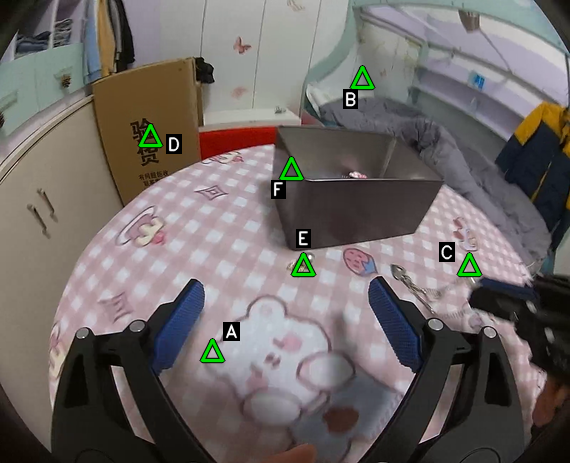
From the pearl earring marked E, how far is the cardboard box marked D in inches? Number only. 36.0
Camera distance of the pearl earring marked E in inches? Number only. 6.5
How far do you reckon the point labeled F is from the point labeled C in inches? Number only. 8.6
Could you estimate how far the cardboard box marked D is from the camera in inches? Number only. 29.5
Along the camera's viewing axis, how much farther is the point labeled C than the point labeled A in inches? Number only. 2.6
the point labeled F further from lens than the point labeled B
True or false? False.
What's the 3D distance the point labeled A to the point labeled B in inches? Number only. 79.0
